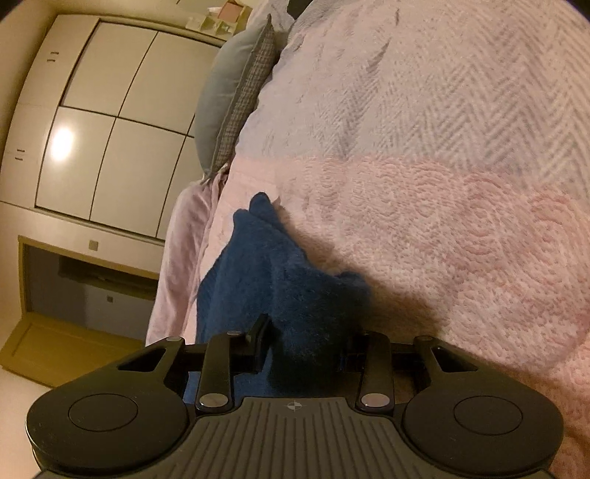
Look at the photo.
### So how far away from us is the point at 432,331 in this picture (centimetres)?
Close to 10.1 centimetres.

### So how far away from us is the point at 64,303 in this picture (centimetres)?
Close to 260.5 centimetres.

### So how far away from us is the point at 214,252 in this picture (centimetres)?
Close to 57.5 centimetres.

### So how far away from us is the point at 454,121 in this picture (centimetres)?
Close to 9.4 centimetres.

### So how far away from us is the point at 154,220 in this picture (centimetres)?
Close to 203.2 centimetres.

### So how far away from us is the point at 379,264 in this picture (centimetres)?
Close to 13.3 centimetres.

